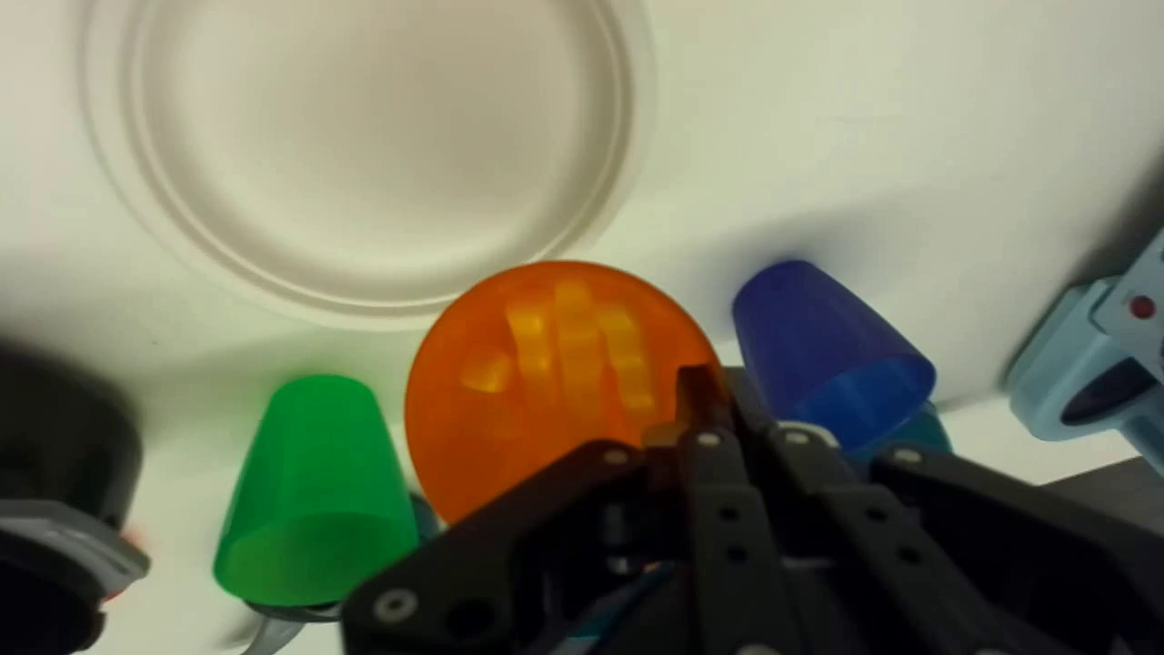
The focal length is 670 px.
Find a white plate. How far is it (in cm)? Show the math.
Pixel: (366, 148)
Edges: (104, 164), (639, 164)
Apparent span = 639 - 104 = 535 px
Real span ~ 18.1 cm
Depth = focal length * real span / apparent span = 670 * 18.1 / 535 = 22.7 cm
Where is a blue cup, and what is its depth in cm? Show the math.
Pixel: (870, 397)
Edges: (740, 291), (898, 427)
Apparent span = sqrt((898 - 740)**2 + (427 - 291)**2) = 208 px
Real span ~ 10.4 cm
Depth = focal length * real span / apparent span = 670 * 10.4 / 208 = 33.5 cm
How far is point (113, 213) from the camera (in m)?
0.23
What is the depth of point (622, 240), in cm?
30.6
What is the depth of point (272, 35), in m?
0.20
